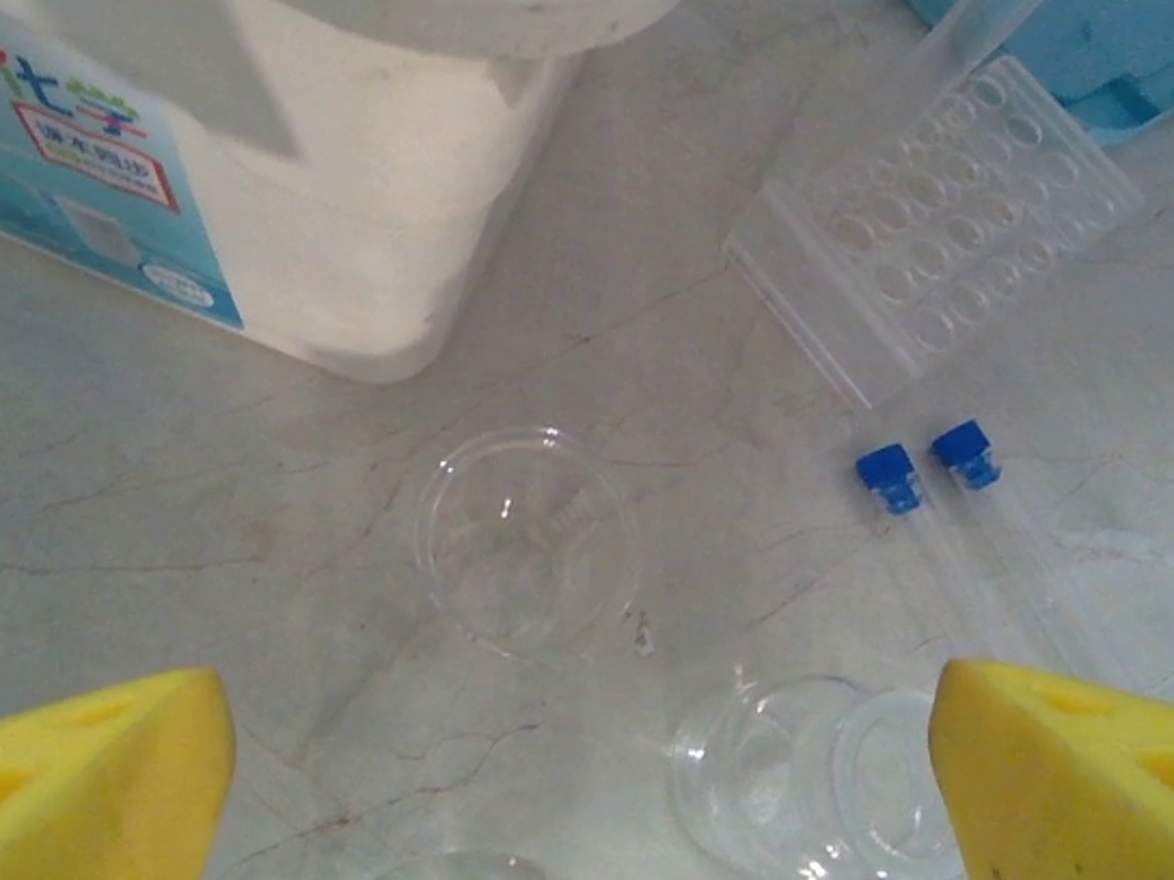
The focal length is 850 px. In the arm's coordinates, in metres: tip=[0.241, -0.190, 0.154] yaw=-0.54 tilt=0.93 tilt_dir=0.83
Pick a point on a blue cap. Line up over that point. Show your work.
Blue cap: at (965, 449)
Spot straight below the gripper: (440, 760)
Error right in the picture ≈ 0.160 m
Error up in the picture ≈ 0.091 m
Picture right, in the arm's axes = (cos(yaw), sin(yaw)) = (cos(-0.54), sin(-0.54)) = (0.858, -0.514)
Picture up, in the arm's axes = (-sin(yaw), cos(yaw)) = (0.514, 0.858)
Move = error right × picture right + error up × picture up = 0.160 × (0.858, -0.514) + 0.091 × (0.514, 0.858) = (0.184, -0.004) m
Target = tip + move = (0.241, -0.190) + (0.184, -0.004) = (0.425, -0.194) m
Distance to move = √(0.184² + (-0.004)²) = 0.184 m
Already lined up (within 0.02 m)? 0.184 ≥ 0.02, so no
